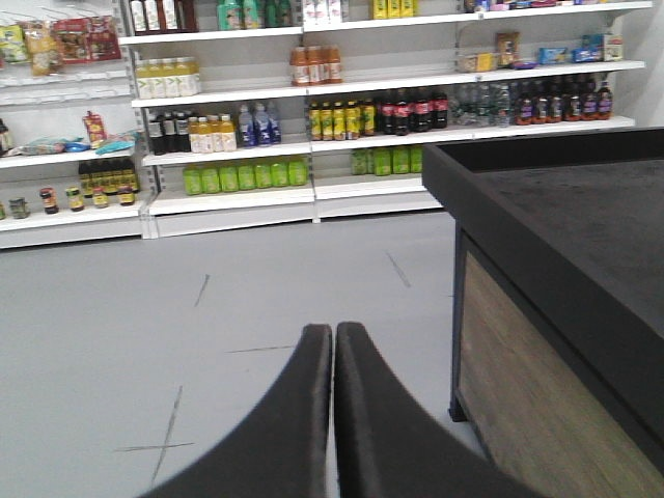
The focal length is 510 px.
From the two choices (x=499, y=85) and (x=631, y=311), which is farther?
(x=499, y=85)

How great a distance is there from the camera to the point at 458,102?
117.00 inches

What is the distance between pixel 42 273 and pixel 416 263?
1739 mm

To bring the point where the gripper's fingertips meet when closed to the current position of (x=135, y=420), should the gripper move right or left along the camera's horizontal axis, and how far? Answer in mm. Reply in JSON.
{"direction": "left", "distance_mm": 552}

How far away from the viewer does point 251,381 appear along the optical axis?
1.590 metres

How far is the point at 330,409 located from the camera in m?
0.103

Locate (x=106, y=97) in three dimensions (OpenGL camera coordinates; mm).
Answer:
(-1233, 759, -2839)

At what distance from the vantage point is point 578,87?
9.229 feet

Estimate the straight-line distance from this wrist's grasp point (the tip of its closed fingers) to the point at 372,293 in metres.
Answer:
1.957

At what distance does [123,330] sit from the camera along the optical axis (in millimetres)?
1916

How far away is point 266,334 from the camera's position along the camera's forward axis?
1.822 m

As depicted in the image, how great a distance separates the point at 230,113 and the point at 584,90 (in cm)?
193.6

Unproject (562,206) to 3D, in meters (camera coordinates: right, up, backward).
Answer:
(0.429, 0.052, -0.954)

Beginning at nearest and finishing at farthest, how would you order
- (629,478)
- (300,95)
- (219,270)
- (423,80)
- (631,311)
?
(631,311), (629,478), (219,270), (423,80), (300,95)

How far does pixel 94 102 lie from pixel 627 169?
8.706 feet

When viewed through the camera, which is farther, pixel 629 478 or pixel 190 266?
pixel 190 266

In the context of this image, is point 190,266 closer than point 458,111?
Yes

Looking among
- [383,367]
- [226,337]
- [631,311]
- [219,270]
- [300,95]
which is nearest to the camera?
[383,367]

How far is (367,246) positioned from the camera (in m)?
2.477

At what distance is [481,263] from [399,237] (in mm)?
1493

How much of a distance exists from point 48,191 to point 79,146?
0.948 ft

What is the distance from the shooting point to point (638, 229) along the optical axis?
2.769 ft

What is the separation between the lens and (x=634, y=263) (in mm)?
738

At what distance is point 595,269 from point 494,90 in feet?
8.059

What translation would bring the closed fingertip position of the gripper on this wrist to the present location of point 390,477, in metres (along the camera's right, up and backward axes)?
(0.007, 0.001, 0.059)

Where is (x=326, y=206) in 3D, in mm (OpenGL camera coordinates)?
(-25, 151, -2783)

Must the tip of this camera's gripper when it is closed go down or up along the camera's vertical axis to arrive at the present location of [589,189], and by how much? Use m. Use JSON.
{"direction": "up", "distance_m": 0.122}
